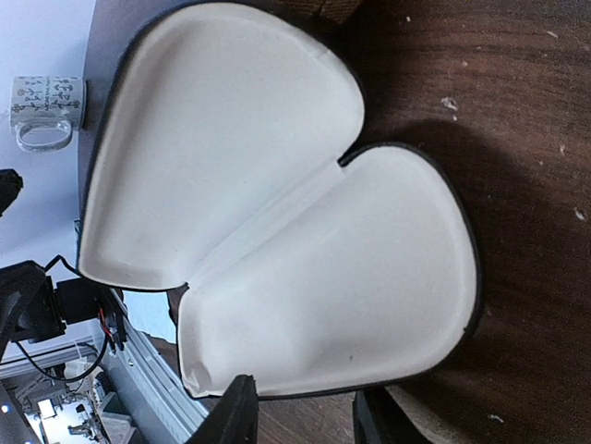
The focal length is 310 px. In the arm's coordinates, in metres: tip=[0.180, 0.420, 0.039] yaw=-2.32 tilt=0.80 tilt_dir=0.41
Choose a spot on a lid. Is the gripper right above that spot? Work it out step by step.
Lid: pixel (329, 268)
Where the gripper would land: (305, 388)
Error right in the picture ≈ -0.001 m
Error up in the picture ≈ 0.039 m
Picture right, in the arm's axes = (cos(yaw), sin(yaw)) = (cos(-2.32), sin(-2.32)) = (-0.681, -0.732)
Picture up, in the arm's axes = (-sin(yaw), cos(yaw)) = (0.732, -0.681)
Move = error right * picture right + error up * picture up = -0.001 * (-0.681, -0.732) + 0.039 * (0.732, -0.681) = (0.029, -0.026) m
New position = tip + move = (0.180, 0.420) + (0.029, -0.026) = (0.209, 0.394) m
Distance to move = sqrt(0.029^2 + (-0.026)^2) = 0.039 m
Lined up (within 0.02 m)? 0.039 >= 0.02, so no
